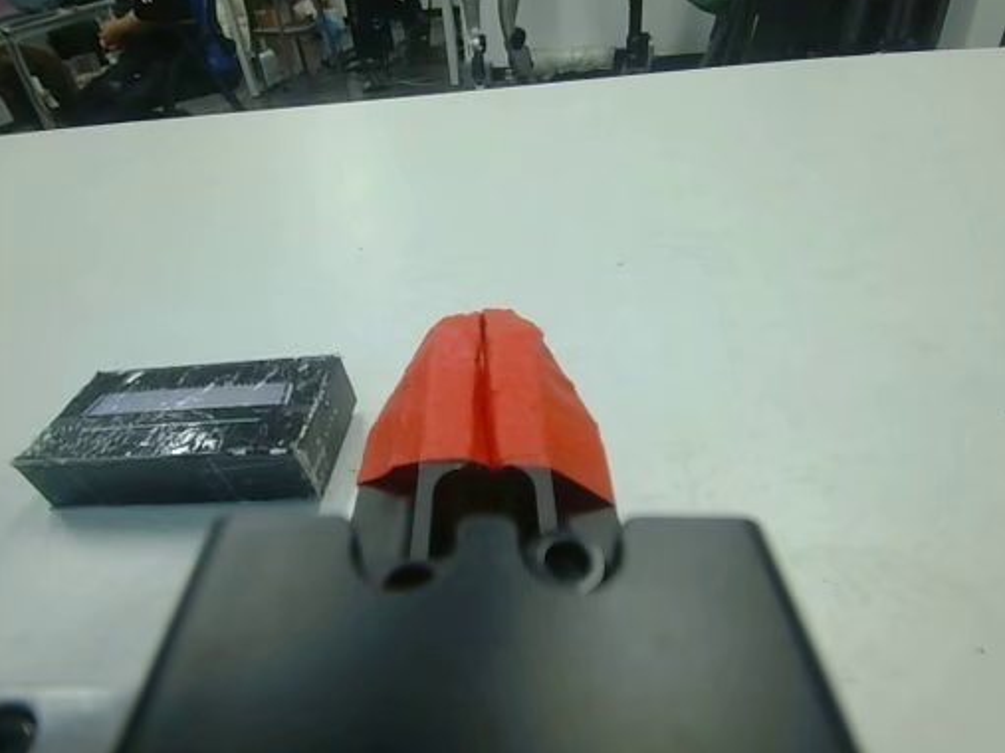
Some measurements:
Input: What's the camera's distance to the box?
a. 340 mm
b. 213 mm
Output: b. 213 mm
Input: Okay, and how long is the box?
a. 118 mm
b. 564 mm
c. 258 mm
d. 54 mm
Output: a. 118 mm
